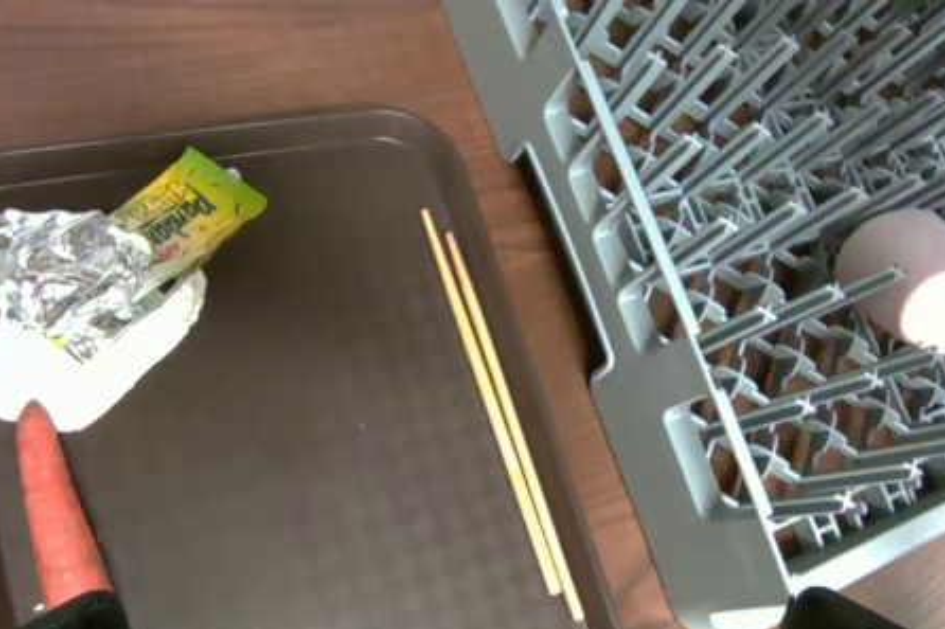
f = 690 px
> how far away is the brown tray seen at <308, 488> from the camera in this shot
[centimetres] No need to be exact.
37 centimetres
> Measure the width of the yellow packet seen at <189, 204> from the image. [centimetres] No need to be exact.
6 centimetres
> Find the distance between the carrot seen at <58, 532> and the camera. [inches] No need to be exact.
12 inches
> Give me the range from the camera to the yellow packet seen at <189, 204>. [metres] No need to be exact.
0.36 metres
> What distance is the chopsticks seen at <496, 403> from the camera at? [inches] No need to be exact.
16 inches
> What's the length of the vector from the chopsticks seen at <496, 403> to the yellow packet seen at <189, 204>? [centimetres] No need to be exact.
20 centimetres
